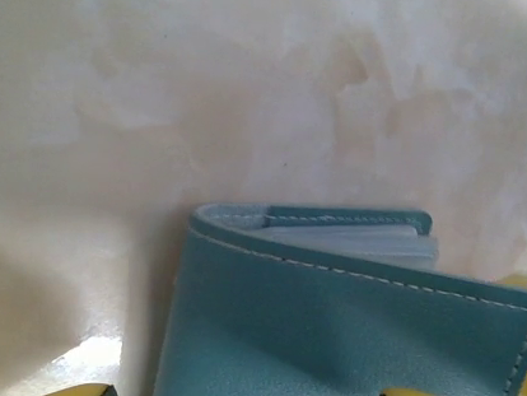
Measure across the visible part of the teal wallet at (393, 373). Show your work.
Physical size ≈ 7.5 cm
Edge pixels: (161, 365), (522, 378)
Size in pixels = √((522 − 161)² + (378 − 365)²) = 361 px
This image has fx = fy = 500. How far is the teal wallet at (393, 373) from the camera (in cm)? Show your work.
Depth = focal length × physical size ÷ size in pixels = 500 × 7.5 ÷ 361 = 10.4 cm
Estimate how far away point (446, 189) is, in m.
0.15
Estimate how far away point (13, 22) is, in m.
0.08
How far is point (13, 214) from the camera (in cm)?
8.9
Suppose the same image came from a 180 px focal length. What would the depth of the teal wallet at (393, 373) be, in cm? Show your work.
Depth = focal length × physical size ÷ size in pixels = 180 × 7.5 ÷ 361 = 3.7 cm
